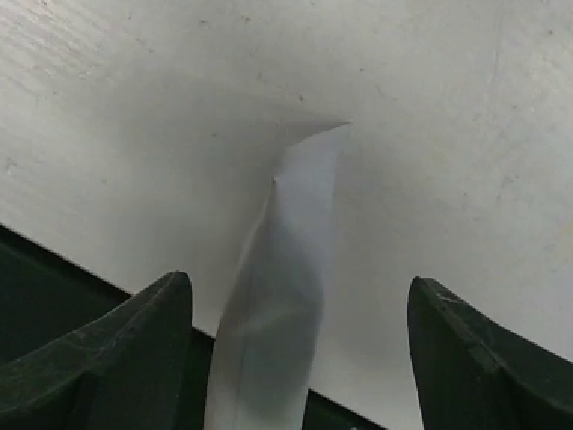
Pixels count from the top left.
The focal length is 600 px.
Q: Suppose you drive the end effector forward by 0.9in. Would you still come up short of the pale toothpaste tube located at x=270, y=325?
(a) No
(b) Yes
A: (a)
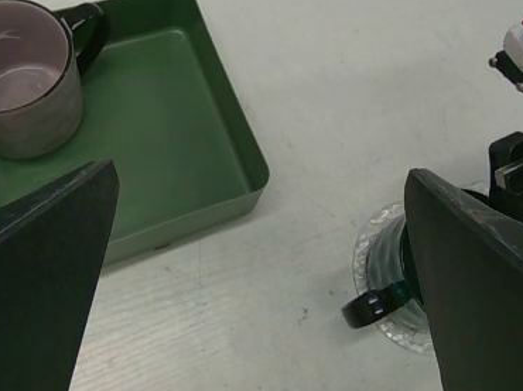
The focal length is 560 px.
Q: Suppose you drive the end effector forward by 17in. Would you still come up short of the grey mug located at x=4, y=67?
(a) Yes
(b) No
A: (b)
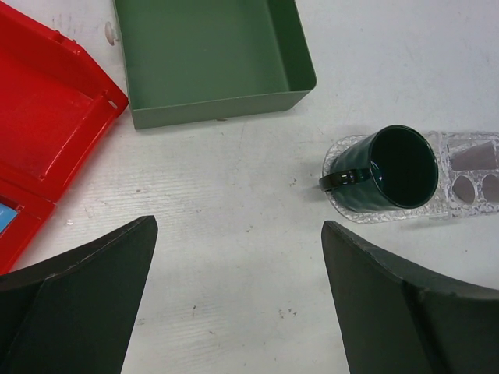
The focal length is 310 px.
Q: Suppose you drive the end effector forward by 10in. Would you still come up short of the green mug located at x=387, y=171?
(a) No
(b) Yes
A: (a)
